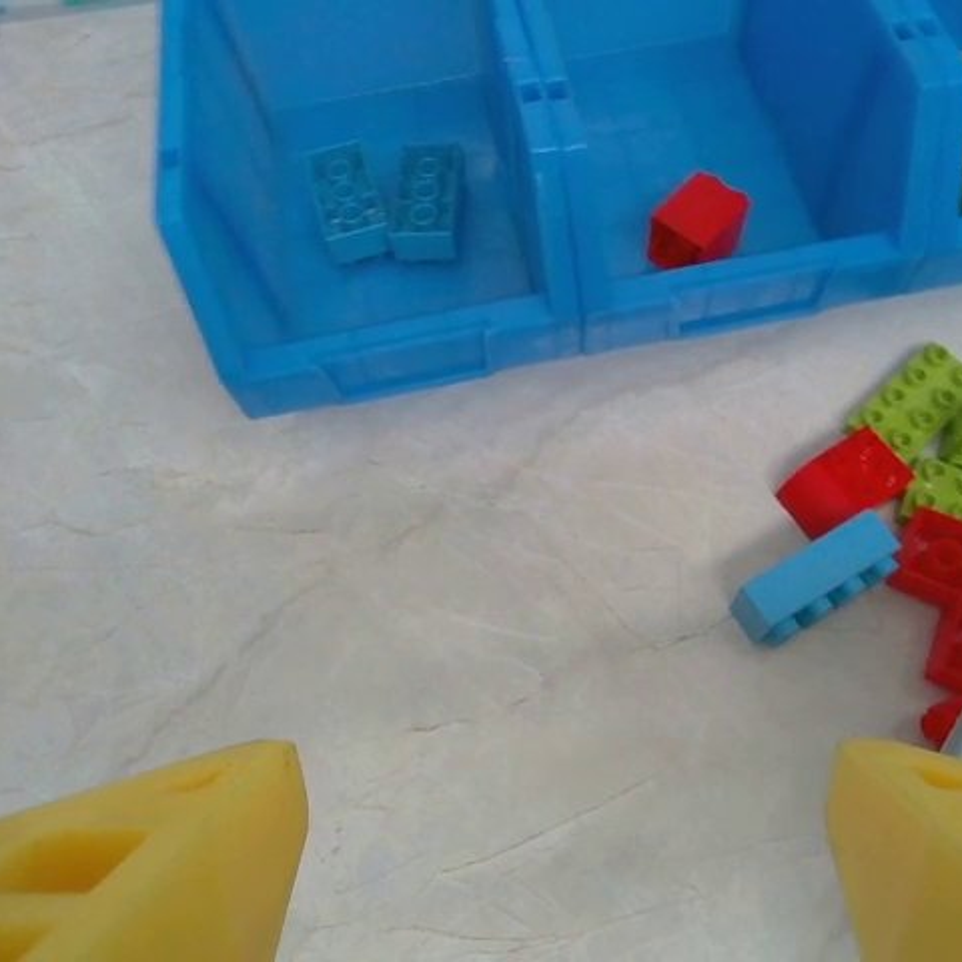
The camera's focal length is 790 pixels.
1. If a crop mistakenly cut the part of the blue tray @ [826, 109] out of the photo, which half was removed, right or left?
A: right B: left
A
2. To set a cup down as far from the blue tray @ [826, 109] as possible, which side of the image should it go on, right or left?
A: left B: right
A
